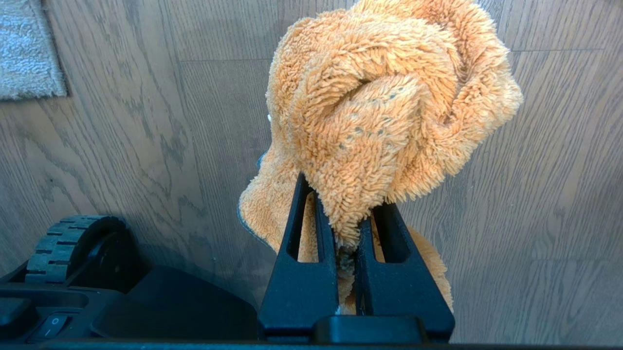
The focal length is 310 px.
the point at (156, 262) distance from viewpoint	52.4 centimeters
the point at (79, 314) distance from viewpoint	31.3 centimeters
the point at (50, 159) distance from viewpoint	44.9 centimeters
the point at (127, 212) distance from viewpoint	48.3 centimeters
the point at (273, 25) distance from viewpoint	36.7 centimeters
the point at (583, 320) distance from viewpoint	53.5 centimeters
